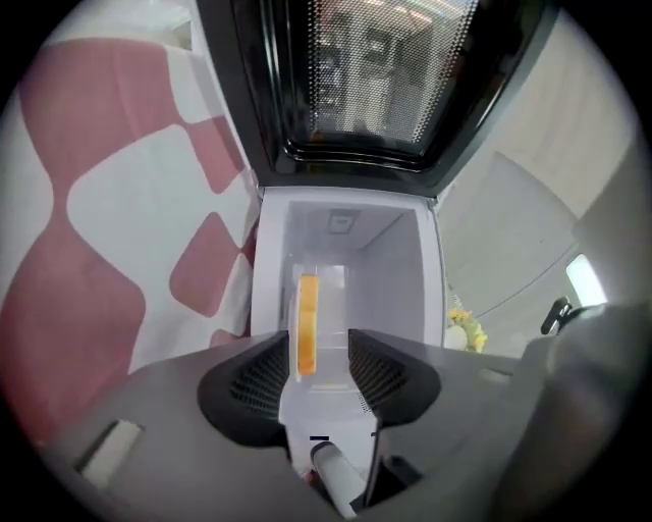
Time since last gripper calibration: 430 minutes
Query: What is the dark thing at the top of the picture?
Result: It's an open, glossy black door with a perforated mesh window, like the door of a microwave.
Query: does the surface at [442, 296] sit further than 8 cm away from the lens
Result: yep
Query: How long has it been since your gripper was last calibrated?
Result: My gripper was last calibrated 430 minutes ago.
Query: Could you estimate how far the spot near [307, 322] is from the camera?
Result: 15.4 cm
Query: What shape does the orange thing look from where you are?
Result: A long, narrow rectangle.
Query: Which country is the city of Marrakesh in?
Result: Marrakesh is in Morocco.
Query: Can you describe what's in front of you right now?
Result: I'm looking down at an open white compartment with a dark, glossy door, and an orange and white item is by my two black fingers. A red and white patterned cloth is on the left, and there are some yellow flowers on a pale area to the right.
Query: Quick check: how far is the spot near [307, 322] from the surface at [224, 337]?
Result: 9.0 cm
